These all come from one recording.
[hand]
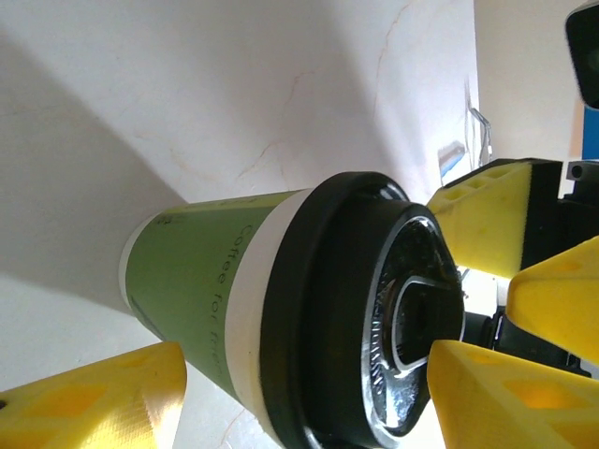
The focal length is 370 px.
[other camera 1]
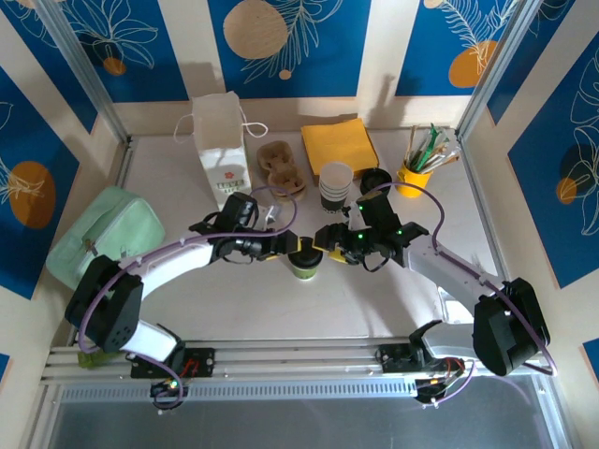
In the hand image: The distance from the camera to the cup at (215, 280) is eleven centimetres.
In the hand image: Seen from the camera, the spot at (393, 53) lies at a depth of thirty-four centimetres.
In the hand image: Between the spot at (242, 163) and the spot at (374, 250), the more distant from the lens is the spot at (242, 163).
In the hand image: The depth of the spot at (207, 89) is twenty centimetres.
